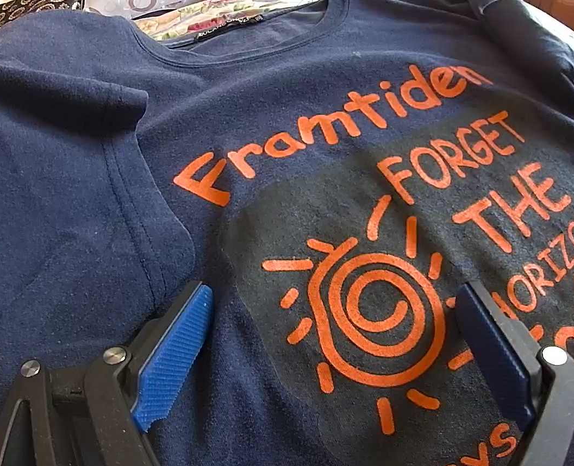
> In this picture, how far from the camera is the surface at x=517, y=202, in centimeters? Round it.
Approx. 12 cm.
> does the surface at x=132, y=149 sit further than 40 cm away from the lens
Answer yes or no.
No.
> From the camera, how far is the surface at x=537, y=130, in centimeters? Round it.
Approx. 14 cm.
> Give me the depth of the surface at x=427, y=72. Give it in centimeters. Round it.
Approx. 17 cm.
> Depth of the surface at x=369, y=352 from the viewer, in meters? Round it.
Approx. 0.10 m.
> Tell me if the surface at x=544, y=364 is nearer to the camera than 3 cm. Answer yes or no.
No.
